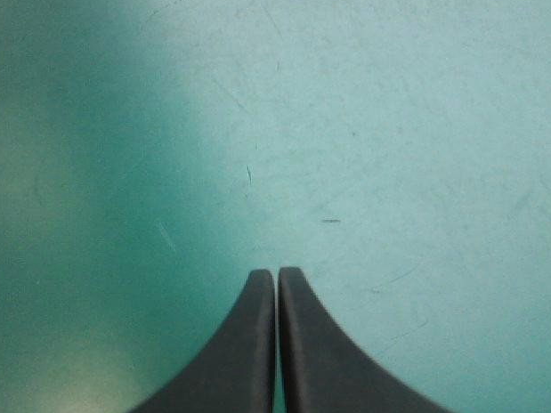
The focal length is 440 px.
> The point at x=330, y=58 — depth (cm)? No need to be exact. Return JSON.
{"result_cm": 25}
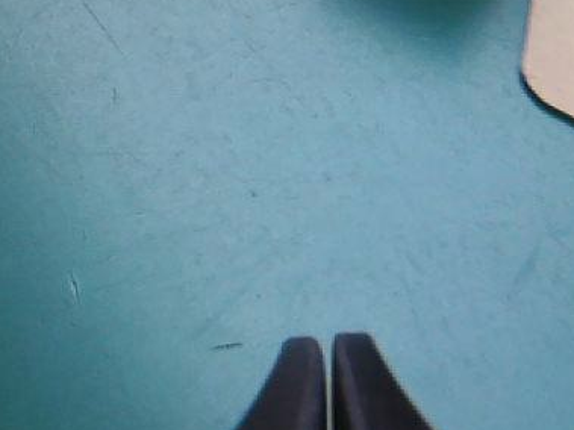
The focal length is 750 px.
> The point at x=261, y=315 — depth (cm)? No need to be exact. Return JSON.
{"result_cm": 23}
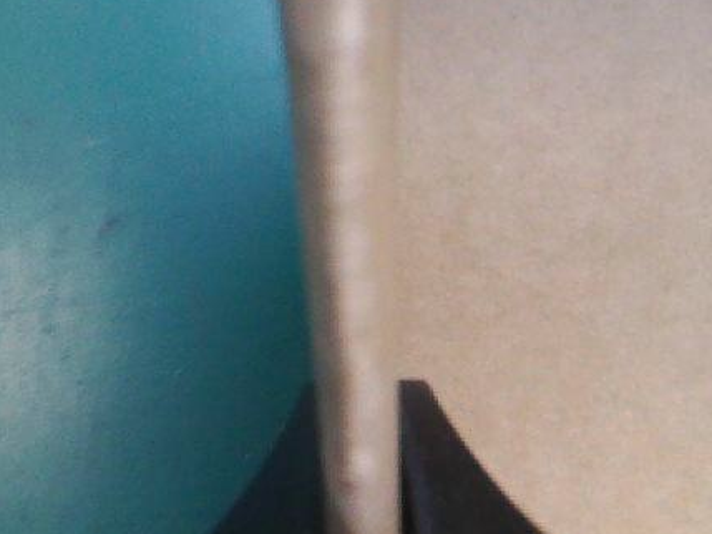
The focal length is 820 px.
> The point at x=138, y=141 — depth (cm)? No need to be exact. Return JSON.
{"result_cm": 23}
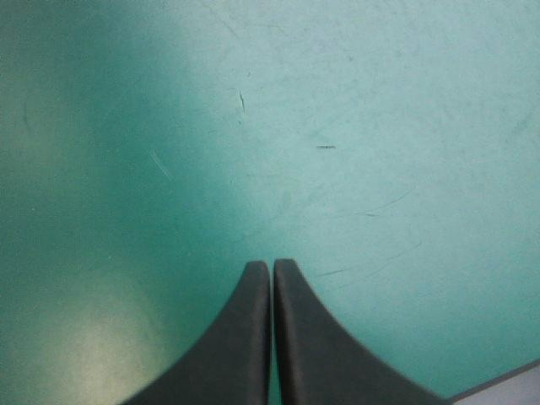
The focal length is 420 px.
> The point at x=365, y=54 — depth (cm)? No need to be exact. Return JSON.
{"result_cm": 22}
